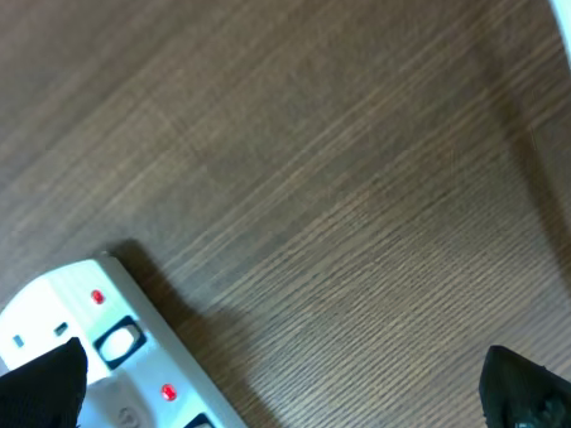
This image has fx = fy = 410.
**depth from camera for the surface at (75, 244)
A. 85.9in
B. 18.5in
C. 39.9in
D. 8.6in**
D

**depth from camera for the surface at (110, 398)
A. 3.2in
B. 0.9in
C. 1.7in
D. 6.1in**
D

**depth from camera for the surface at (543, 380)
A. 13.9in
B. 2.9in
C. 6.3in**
B

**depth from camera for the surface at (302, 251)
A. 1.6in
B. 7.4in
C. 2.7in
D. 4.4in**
B

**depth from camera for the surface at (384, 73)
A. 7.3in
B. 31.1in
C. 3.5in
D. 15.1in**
A

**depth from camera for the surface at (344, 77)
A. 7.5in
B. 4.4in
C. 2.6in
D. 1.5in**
A

